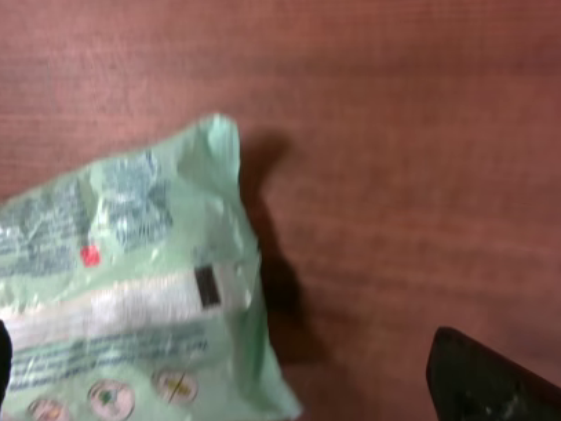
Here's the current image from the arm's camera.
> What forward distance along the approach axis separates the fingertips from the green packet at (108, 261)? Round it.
3 cm
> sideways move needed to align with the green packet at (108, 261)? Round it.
left: 3 cm
